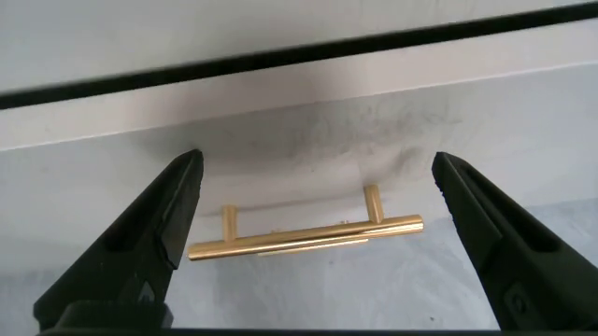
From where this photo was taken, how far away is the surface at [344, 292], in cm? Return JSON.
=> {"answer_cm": 60}
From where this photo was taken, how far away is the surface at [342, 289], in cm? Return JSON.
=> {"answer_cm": 60}
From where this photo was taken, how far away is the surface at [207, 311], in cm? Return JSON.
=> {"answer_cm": 61}
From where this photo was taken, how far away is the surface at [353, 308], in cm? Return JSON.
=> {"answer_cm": 60}
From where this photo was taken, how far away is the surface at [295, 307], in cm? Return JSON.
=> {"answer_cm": 61}
